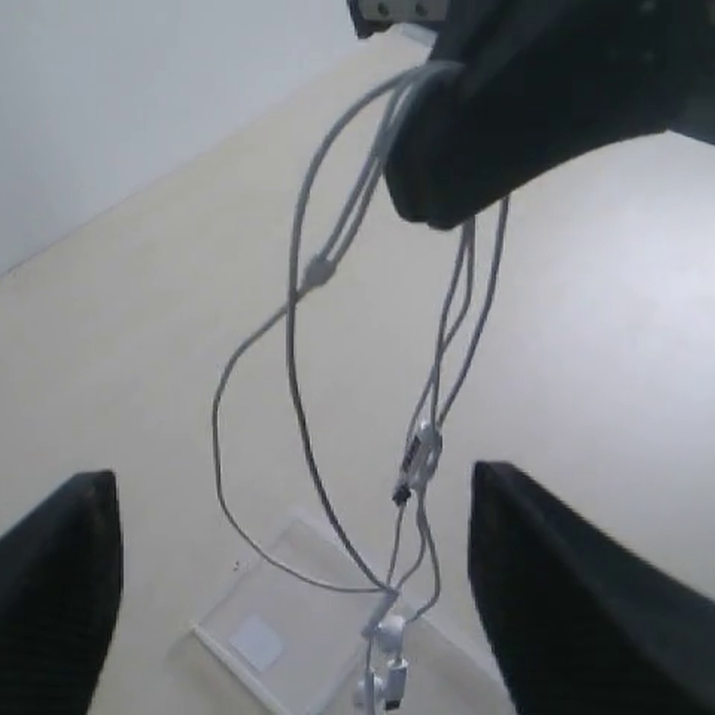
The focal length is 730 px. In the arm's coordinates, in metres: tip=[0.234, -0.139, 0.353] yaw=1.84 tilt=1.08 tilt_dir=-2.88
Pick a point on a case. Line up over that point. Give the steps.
Case: at (271, 632)
Going straight down, the gripper lands: below the picture
Error right in the picture ≈ -0.001 m
Error up in the picture ≈ 0.111 m
Picture right, in the arm's axes = (cos(yaw), sin(yaw)) = (cos(1.84), sin(1.84)) = (-0.266, 0.964)
Picture up, in the arm's axes = (-sin(yaw), cos(yaw)) = (-0.964, -0.266)
Move = error right × picture right + error up × picture up = -0.001 × (-0.266, 0.964) + 0.111 × (-0.964, -0.266) = (-0.107, -0.030) m
Goal = tip + move = (0.234, -0.139) + (-0.107, -0.030) = (0.127, -0.169) m
Length of the move = √((-0.107)² + (-0.030)²) = 0.111 m
Lined up already (within 0.02 m)? 0.111 ≥ 0.02, so no
